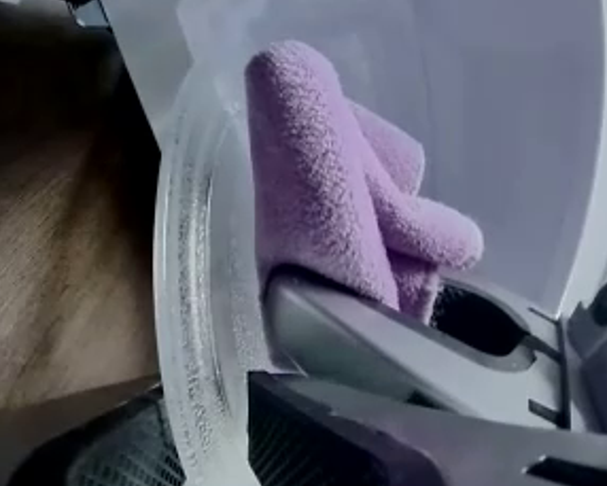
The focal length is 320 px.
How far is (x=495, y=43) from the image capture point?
9.22 inches

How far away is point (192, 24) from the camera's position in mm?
106

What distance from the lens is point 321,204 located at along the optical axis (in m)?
0.09

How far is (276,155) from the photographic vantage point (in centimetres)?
9.0

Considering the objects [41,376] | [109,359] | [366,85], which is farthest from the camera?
[366,85]

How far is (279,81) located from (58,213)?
0.279ft

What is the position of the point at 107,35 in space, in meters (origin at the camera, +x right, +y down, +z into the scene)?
(-0.094, -0.106, 0.122)

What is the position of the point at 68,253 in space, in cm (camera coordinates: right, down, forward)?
(-8.0, 0.5, 9.2)

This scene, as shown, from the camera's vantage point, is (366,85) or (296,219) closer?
(296,219)

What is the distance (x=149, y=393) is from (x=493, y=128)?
33.0 centimetres

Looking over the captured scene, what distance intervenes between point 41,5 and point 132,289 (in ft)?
0.42

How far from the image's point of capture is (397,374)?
0.284 ft

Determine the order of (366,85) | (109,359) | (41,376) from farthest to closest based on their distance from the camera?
(366,85) > (109,359) > (41,376)

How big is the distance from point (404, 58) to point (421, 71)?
0.02m

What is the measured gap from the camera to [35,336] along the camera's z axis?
0.07 m

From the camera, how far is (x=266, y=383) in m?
0.10

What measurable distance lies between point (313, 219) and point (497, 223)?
28.9 centimetres

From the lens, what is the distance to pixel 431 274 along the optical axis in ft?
0.38

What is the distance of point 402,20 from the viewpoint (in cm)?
30.9

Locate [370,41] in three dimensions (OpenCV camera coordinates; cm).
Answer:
(8.4, -22.1, 32.8)

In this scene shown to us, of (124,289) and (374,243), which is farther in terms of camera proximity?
(124,289)

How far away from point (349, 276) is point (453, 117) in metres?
0.30
